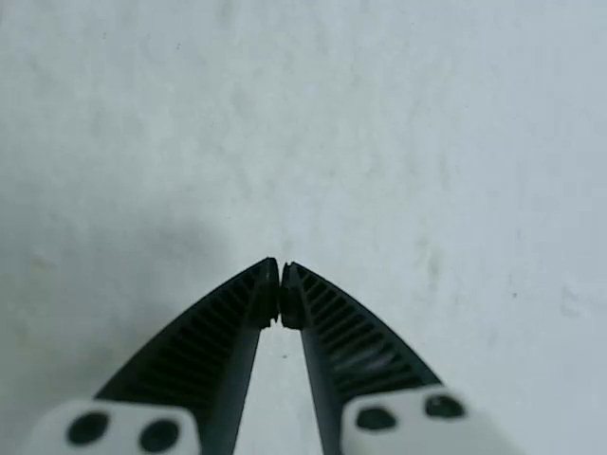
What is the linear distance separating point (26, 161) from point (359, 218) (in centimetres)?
12.3

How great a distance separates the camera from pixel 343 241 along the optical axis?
0.589ft

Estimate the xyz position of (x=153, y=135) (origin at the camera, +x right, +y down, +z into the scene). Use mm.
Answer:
(-52, -31, 154)

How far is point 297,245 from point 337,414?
0.094 metres

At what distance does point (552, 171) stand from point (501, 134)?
4.0cm

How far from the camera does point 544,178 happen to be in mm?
233

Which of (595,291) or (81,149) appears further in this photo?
(595,291)

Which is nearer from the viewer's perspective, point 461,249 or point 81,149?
point 81,149

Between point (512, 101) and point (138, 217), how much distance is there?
19.7 cm

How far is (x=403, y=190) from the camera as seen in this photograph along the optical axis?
0.639ft

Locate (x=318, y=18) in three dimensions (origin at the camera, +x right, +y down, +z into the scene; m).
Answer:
(0.009, -0.088, 0.188)

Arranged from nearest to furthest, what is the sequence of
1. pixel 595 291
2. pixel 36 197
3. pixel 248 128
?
pixel 36 197, pixel 248 128, pixel 595 291

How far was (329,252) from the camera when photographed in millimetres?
176

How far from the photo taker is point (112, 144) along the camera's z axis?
0.148 m

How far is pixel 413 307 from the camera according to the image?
0.190 m

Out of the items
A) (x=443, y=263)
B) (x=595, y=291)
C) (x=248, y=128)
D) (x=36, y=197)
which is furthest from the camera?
(x=595, y=291)

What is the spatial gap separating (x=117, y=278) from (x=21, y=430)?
5.2cm

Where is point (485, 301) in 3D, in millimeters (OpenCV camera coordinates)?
(89, 39, 206)

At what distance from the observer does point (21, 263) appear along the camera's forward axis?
0.134m

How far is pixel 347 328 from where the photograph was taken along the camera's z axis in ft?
0.332

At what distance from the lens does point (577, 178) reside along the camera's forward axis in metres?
0.243

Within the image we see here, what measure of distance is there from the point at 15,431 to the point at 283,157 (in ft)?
0.414

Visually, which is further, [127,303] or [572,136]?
[572,136]
